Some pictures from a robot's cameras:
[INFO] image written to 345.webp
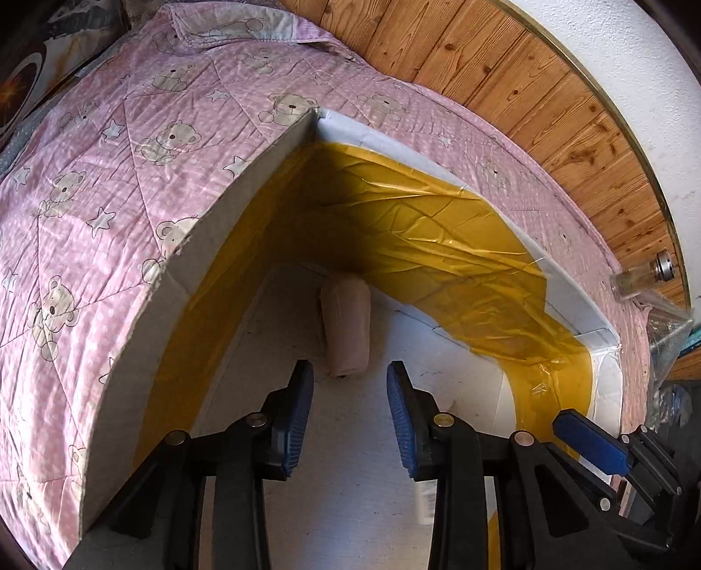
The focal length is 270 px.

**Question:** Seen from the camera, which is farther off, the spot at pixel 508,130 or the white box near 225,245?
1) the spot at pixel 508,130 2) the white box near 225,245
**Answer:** 1) the spot at pixel 508,130

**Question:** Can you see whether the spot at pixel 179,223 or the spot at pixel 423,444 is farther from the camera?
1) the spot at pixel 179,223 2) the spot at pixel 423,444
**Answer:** 1) the spot at pixel 179,223

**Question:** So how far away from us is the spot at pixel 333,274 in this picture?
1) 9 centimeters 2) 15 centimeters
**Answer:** 2) 15 centimeters

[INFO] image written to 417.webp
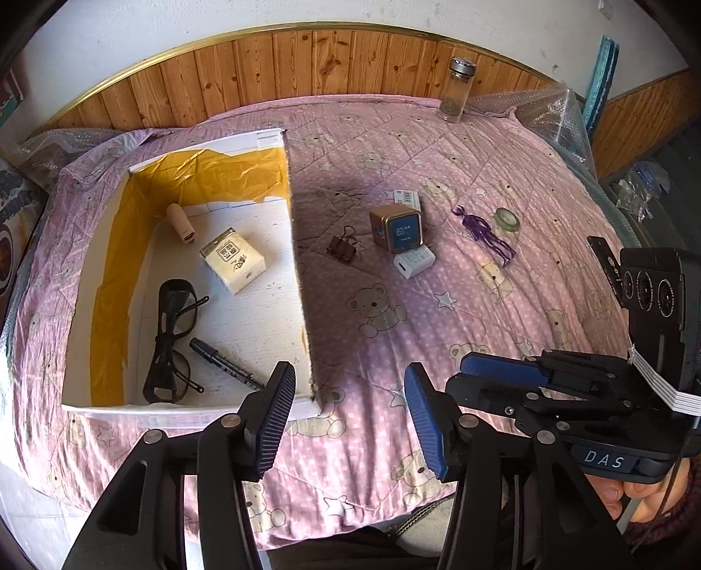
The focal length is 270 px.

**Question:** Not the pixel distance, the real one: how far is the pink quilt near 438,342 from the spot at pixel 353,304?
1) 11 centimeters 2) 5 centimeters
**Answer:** 1) 11 centimeters

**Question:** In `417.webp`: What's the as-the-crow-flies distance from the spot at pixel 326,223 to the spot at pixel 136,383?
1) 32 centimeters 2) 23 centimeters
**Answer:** 1) 32 centimeters

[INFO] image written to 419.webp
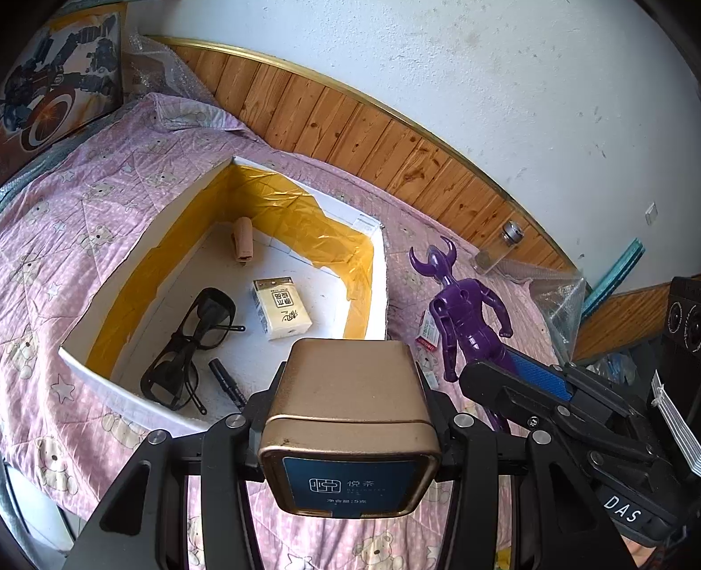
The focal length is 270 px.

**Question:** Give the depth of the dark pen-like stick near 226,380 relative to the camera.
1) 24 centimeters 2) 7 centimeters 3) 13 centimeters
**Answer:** 1) 24 centimeters

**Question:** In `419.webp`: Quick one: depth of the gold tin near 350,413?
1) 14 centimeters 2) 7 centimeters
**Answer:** 2) 7 centimeters

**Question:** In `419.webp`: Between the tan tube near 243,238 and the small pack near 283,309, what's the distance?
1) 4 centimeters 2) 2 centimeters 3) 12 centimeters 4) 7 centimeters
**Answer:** 3) 12 centimeters

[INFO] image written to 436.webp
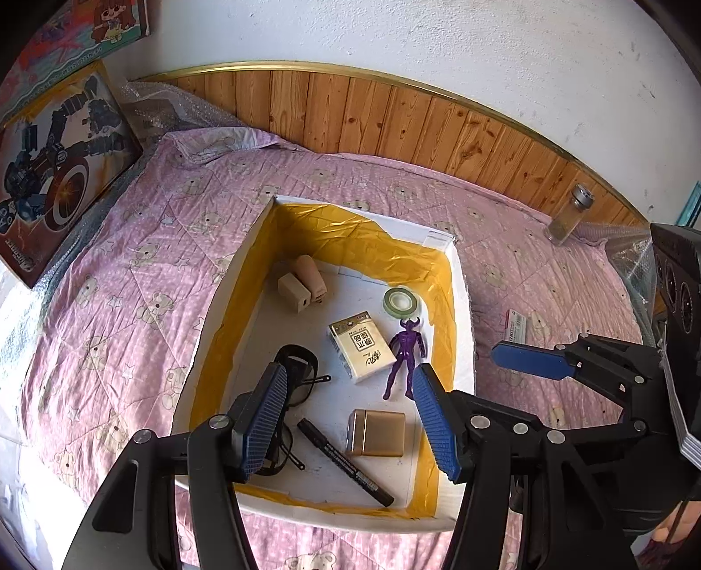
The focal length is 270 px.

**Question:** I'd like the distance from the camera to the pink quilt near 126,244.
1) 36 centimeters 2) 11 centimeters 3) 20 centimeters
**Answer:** 1) 36 centimeters

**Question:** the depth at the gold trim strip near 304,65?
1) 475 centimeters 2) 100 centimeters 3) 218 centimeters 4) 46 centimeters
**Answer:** 4) 46 centimeters

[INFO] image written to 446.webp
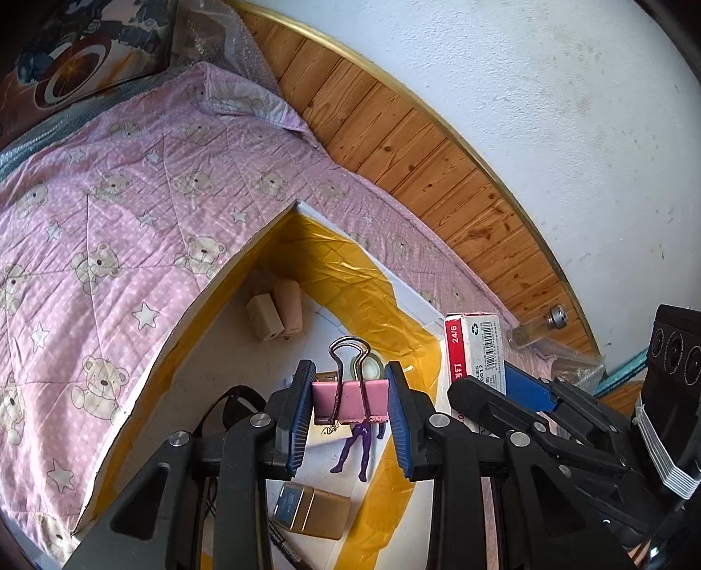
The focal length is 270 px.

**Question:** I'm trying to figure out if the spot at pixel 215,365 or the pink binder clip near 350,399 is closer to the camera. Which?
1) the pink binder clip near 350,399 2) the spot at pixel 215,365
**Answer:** 1) the pink binder clip near 350,399

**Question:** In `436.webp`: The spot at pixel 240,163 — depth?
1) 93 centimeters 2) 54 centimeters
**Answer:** 2) 54 centimeters

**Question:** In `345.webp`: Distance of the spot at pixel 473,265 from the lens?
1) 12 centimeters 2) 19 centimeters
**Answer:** 1) 12 centimeters

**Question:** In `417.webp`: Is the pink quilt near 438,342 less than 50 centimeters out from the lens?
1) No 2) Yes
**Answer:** 2) Yes

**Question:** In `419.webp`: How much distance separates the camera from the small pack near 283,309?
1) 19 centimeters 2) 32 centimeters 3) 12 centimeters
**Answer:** 2) 32 centimeters

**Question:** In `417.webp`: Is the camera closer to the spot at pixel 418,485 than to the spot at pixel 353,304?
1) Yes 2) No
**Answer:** 1) Yes

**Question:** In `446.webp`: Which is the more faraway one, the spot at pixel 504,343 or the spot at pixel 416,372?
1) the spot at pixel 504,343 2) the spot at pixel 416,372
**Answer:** 1) the spot at pixel 504,343

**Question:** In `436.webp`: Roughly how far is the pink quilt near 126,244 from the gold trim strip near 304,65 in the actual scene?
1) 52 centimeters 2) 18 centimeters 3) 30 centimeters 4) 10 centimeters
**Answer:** 1) 52 centimeters

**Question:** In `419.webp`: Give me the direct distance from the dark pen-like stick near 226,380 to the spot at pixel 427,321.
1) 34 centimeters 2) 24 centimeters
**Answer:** 1) 34 centimeters

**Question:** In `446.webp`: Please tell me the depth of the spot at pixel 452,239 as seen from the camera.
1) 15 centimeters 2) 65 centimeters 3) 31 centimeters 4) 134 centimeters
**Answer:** 2) 65 centimeters

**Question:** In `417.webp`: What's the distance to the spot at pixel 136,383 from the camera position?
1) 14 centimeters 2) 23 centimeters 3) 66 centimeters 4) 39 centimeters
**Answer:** 2) 23 centimeters

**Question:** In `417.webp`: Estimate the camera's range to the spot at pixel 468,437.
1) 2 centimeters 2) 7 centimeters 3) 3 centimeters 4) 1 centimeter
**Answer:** 2) 7 centimeters

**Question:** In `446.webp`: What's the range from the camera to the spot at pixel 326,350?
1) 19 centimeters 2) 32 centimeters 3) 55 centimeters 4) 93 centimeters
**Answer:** 2) 32 centimeters

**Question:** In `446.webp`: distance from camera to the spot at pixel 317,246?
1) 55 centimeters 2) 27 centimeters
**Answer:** 2) 27 centimeters

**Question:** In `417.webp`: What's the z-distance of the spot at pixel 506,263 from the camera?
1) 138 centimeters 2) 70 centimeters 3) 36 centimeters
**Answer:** 3) 36 centimeters

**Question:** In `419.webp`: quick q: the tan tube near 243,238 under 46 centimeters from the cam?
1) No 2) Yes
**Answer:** 2) Yes

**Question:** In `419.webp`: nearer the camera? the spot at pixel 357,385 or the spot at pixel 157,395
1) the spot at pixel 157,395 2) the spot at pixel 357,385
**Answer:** 2) the spot at pixel 357,385

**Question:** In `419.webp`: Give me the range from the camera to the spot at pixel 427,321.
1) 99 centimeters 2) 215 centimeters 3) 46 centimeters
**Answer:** 3) 46 centimeters

